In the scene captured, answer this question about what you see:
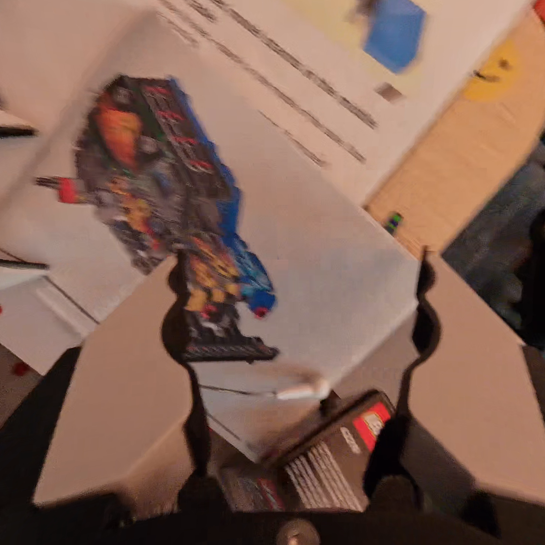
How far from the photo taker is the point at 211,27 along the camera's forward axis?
0.556 ft

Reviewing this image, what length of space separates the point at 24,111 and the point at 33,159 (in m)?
0.020

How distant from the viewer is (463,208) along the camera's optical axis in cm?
15.4

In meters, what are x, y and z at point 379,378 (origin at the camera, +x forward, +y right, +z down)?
(0.398, 0.121, 0.118)

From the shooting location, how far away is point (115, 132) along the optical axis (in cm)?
15.5

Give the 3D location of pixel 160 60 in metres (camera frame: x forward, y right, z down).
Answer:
(0.149, -0.041, -0.081)

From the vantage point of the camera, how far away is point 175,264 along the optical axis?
0.397ft

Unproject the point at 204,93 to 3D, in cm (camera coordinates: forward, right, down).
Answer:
(14.7, -2.4, -6.8)

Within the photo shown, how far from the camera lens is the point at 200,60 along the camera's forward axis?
0.145 meters

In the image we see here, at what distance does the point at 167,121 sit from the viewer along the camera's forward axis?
0.496 ft

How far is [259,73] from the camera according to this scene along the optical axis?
6.52 inches

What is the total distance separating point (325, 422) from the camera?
17.7cm

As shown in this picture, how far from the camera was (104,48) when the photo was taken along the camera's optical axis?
170mm
